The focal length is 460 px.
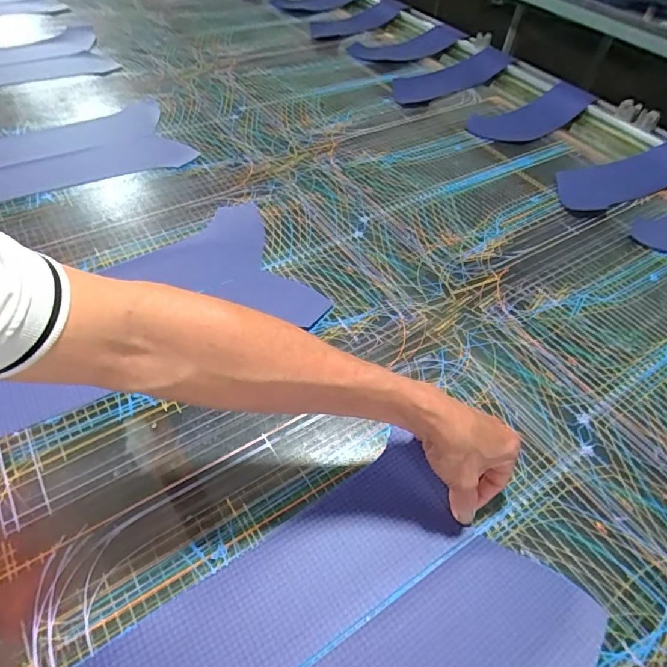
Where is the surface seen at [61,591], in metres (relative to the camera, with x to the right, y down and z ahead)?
(-0.215, 0.204, 0.364)

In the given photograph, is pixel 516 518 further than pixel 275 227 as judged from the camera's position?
No

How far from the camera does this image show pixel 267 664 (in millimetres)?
343

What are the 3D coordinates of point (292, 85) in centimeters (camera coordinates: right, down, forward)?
(-8.9, -53.0, 99.2)

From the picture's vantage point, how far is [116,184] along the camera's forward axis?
70.7 cm

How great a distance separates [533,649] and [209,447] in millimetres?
320

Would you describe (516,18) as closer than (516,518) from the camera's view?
No

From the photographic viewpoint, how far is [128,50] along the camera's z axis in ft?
3.463

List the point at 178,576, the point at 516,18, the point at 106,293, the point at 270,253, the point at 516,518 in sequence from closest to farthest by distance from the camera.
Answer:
the point at 106,293
the point at 178,576
the point at 516,518
the point at 270,253
the point at 516,18

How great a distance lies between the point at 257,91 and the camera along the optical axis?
3.143 ft

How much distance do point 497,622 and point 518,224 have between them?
0.531 meters

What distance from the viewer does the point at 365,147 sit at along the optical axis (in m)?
0.821

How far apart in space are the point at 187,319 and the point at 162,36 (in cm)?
113.5

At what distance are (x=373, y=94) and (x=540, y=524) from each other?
0.853 metres

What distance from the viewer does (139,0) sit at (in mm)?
1318

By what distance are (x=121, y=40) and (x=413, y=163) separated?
2.691ft

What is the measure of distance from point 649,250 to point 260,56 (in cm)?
91.0

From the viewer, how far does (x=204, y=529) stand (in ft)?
1.315

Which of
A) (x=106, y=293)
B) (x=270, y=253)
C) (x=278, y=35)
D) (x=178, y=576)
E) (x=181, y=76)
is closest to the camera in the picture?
(x=106, y=293)

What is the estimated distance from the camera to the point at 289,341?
0.324 m

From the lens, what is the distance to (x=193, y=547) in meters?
0.391

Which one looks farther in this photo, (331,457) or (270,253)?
(270,253)

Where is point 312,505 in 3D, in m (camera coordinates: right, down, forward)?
(-0.019, 0.156, 0.419)
